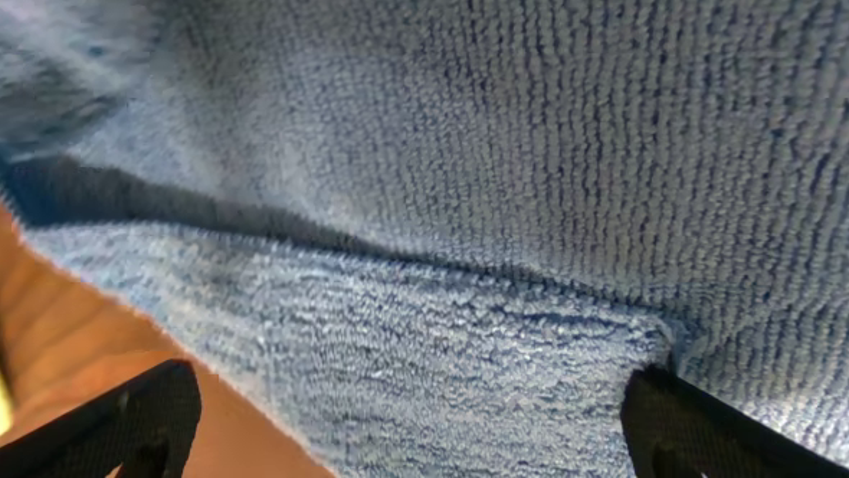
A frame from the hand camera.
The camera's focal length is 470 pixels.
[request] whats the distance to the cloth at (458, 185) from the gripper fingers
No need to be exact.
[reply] 0.04 m
